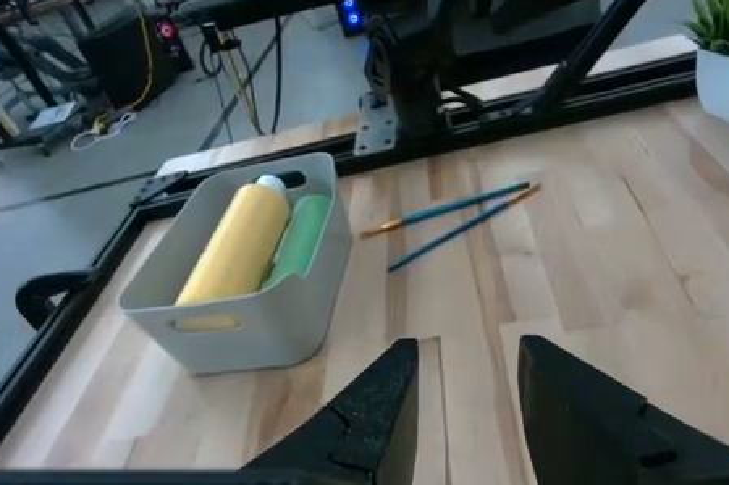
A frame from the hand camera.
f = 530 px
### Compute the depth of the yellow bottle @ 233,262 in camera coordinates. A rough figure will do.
0.40 metres.

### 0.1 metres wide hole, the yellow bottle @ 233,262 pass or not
Yes.

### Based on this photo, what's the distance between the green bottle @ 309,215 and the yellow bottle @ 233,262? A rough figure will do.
0.09 metres.

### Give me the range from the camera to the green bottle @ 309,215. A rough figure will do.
0.46 metres.

